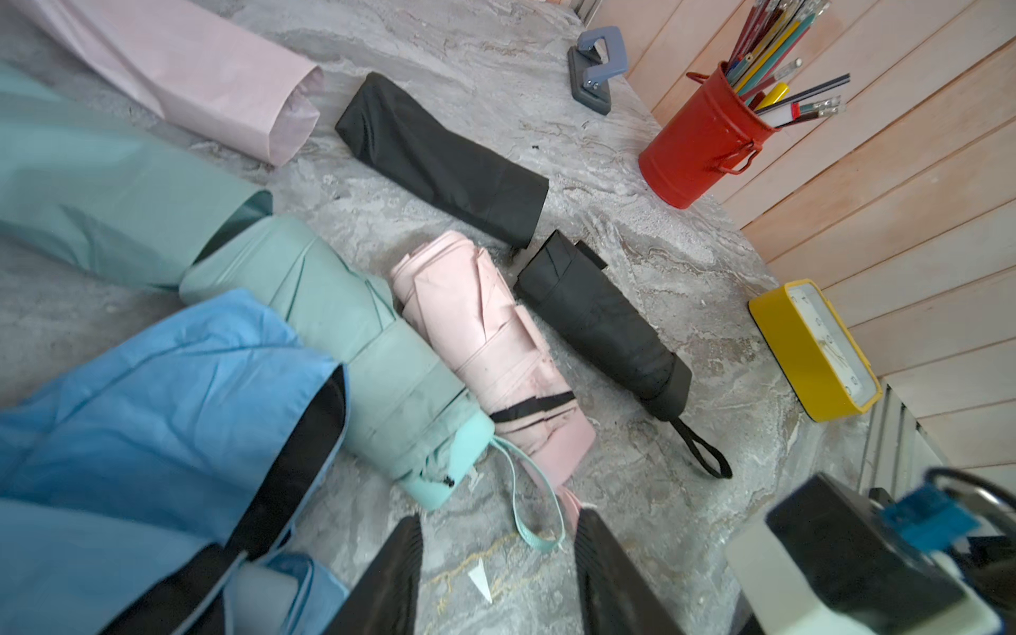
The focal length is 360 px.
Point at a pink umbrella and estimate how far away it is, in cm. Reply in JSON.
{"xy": [463, 311], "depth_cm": 20.1}
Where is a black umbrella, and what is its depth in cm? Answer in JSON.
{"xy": [446, 168], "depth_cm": 26.6}
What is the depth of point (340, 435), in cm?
15.0
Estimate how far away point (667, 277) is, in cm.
37.9
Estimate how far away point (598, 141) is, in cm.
43.3
